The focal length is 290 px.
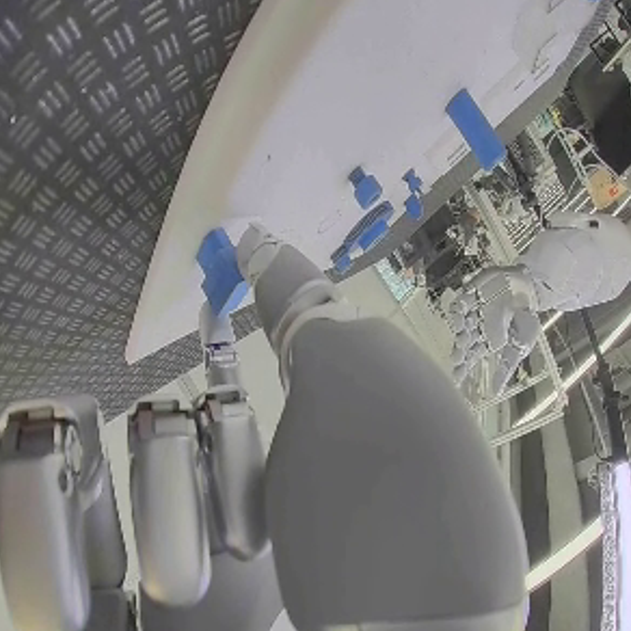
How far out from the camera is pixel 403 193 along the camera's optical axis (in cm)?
32.3

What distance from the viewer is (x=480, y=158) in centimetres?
14.3

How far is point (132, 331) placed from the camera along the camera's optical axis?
135 mm

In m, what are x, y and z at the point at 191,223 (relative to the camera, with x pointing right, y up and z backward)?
(-0.048, 0.030, -0.106)

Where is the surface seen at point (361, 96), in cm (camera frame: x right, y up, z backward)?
(1.7, 6.1, -9.2)

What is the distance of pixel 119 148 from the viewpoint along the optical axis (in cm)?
6.5

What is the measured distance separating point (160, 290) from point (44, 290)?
5.5 centimetres

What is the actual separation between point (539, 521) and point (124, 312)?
2773mm

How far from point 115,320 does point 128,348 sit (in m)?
0.03

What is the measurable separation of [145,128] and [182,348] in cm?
17.5

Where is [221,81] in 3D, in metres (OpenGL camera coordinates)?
(-0.026, 0.056, -0.074)

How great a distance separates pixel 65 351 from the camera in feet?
0.34

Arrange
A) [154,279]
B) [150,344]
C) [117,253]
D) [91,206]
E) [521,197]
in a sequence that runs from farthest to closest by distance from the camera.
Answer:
[521,197], [150,344], [154,279], [117,253], [91,206]

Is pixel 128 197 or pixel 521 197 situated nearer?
pixel 128 197

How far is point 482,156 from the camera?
0.465 ft

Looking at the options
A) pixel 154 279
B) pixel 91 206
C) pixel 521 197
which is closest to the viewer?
pixel 91 206

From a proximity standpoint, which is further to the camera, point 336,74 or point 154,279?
point 154,279

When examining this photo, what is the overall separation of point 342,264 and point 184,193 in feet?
0.80

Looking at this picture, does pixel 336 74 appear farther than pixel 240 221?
No

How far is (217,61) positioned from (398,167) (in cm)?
19.4

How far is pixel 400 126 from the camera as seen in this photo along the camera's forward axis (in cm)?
13.6

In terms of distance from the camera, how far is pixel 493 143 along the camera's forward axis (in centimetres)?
13.7

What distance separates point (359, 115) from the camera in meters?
0.10
